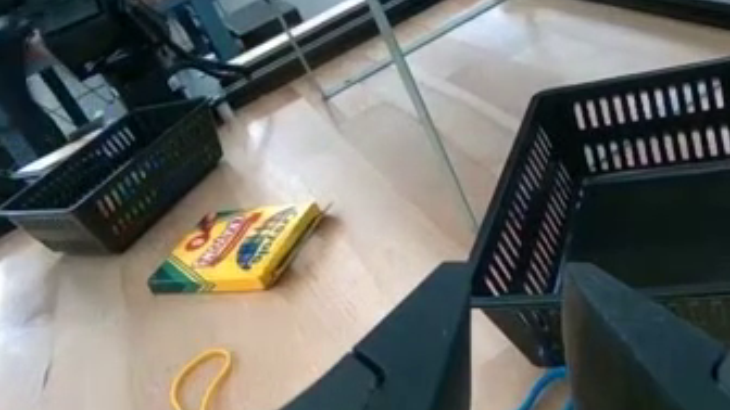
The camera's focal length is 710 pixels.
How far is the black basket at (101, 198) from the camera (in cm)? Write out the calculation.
Real size ≈ 15.9 cm
Edges: (44, 242), (211, 116)
Apparent size = sqrt((211 - 44)^2 + (242 - 116)^2) = 209 px
Depth = focal length * real size / apparent size = 710 * 15.9 / 209 = 54.0 cm
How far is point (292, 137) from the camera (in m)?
0.589
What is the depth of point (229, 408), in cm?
33.8
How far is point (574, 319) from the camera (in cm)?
10.1
